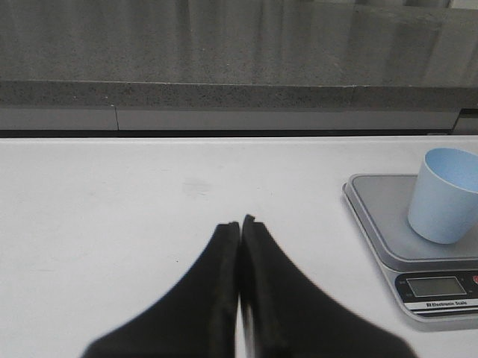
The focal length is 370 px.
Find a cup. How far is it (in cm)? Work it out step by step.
Pixel: (444, 205)
Edges: (442, 148), (442, 243)
Span in the image = 243 - 148 = 95 px
True span ~ 10.0 cm
Distance from the camera = focal length * true span / span in the image = 370 * 10.0 / 95 = 38.9 cm
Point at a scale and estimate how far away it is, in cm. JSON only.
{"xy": [430, 276], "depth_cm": 37.9}
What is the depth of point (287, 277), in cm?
8.0
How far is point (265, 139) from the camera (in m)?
0.598
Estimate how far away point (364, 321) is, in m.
0.062
